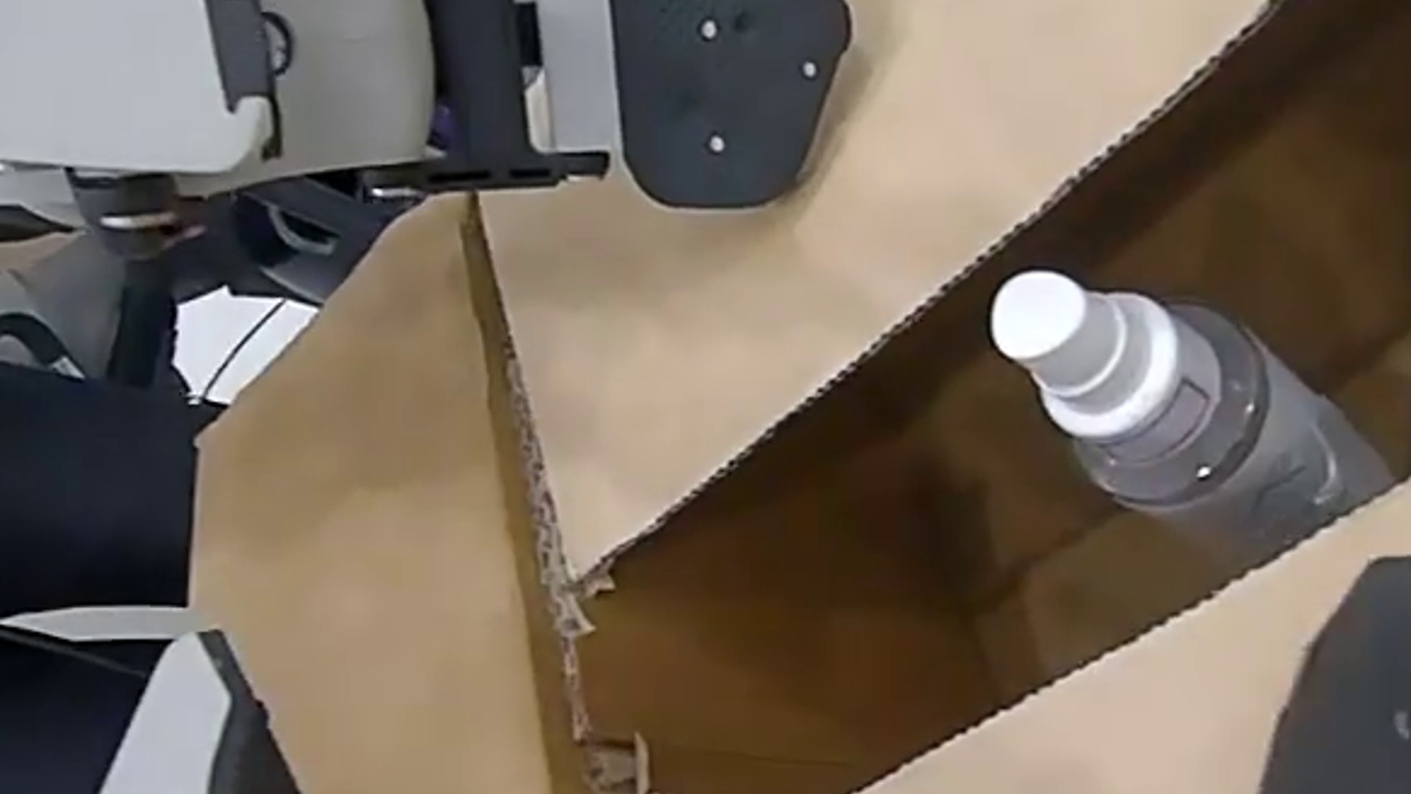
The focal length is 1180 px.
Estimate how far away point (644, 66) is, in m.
0.199
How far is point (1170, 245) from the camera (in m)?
0.324
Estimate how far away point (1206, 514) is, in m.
0.231
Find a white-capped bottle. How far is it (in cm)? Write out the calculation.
Position in the image: (1155, 417)
Opposite edges: (1102, 492), (1246, 329)
Span in the image = sqrt((1246 - 1102)^2 + (492 - 329)^2) = 217 px
Real span ≈ 4.0 cm
Distance from the camera = focal length * real span / span in the image = 1180 * 4.0 / 217 = 21.8 cm
